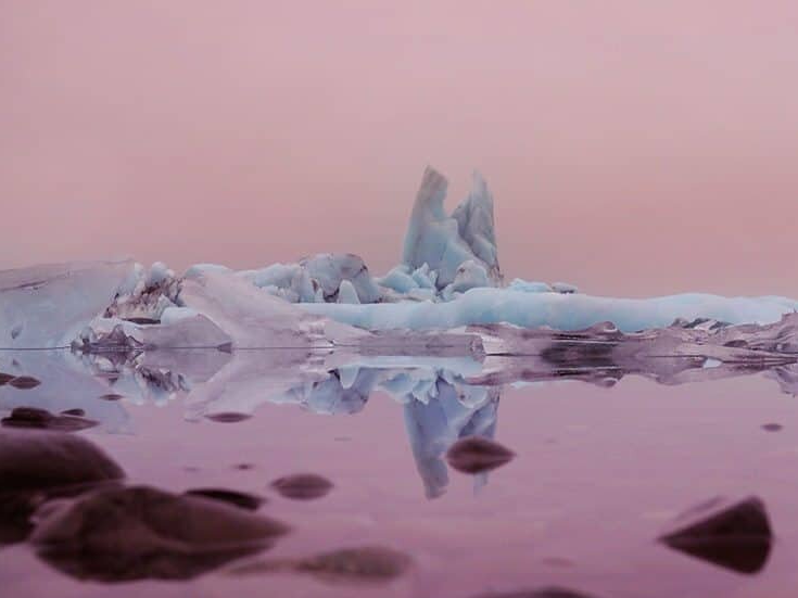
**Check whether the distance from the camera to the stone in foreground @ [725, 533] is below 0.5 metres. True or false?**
false

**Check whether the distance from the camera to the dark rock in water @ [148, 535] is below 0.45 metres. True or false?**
false

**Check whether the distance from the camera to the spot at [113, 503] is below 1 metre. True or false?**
true

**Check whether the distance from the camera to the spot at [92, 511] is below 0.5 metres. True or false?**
false

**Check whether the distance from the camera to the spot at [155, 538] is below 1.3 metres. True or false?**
true

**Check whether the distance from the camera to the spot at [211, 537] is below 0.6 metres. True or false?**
false

